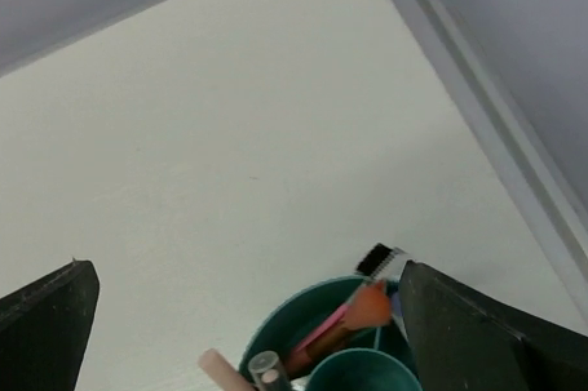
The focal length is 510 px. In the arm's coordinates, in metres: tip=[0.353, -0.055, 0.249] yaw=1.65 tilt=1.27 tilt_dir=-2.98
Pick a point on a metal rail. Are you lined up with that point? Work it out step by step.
Metal rail: at (482, 112)
Going straight down, the gripper lands at: (322, 345)
Gap right in the picture ≈ 0.134 m
Gap up in the picture ≈ 0.198 m
Picture right, in the arm's axes = (cos(yaw), sin(yaw)) = (cos(1.65), sin(1.65)) = (-0.079, 0.997)
Picture up, in the arm's axes = (-sin(yaw), cos(yaw)) = (-0.997, -0.079)
Move = gap right × picture right + gap up × picture up = 0.134 × (-0.079, 0.997) + 0.198 × (-0.997, -0.079) = (-0.208, 0.118) m
Target = tip + move = (0.353, -0.055) + (-0.208, 0.118) = (0.145, 0.063) m
Length of the move = √((-0.208)² + 0.118²) = 0.239 m
Lined up (within 0.02 m)? 0.239 ≥ 0.02, so no
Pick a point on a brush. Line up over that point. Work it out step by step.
Brush: at (350, 316)
Going straight down, the gripper lands at: (322, 345)
Gap right in the picture ≈ 0.019 m
Gap up in the picture ≈ 0.013 m
Picture right, in the arm's axes = (cos(yaw), sin(yaw)) = (cos(1.65), sin(1.65)) = (-0.079, 0.997)
Picture up, in the arm's axes = (-sin(yaw), cos(yaw)) = (-0.997, -0.079)
Move = gap right × picture right + gap up × picture up = 0.019 × (-0.079, 0.997) + 0.013 × (-0.997, -0.079) = (-0.014, 0.018) m
Target = tip + move = (0.353, -0.055) + (-0.014, 0.018) = (0.339, -0.037) m
Length of the move = √((-0.014)² + 0.018²) = 0.023 m
Lined up before the move (within 0.02 m)? 0.023 ≥ 0.02, so no
